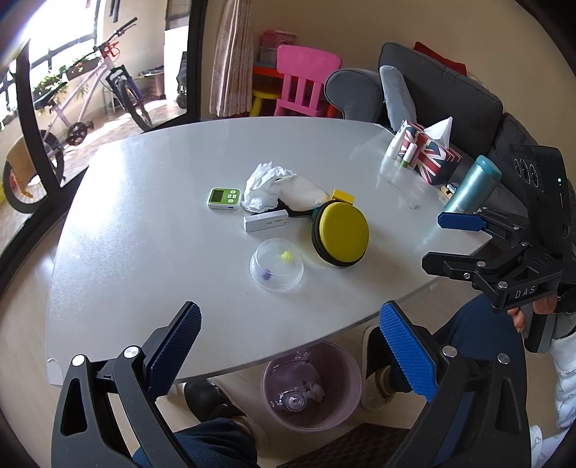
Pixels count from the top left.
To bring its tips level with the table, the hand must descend 9 cm.
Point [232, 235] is 0 cm above the table.
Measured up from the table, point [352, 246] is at 3 cm.
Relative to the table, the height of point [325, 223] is 5 cm.
